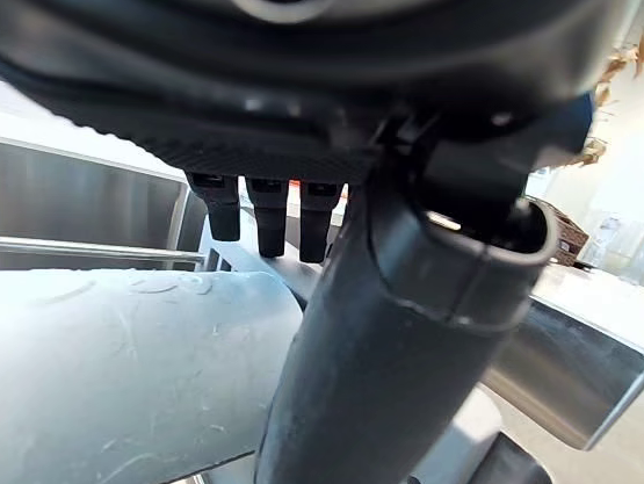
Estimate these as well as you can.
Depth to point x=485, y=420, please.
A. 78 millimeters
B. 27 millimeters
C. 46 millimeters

A

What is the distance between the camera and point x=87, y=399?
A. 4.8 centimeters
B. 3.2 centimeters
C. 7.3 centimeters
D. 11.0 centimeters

C

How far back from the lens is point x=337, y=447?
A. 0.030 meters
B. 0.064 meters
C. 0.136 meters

B

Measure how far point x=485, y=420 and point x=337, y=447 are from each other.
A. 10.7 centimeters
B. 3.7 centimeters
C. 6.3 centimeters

B

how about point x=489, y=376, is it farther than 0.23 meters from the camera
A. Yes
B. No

B

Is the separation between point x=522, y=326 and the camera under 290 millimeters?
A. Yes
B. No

A

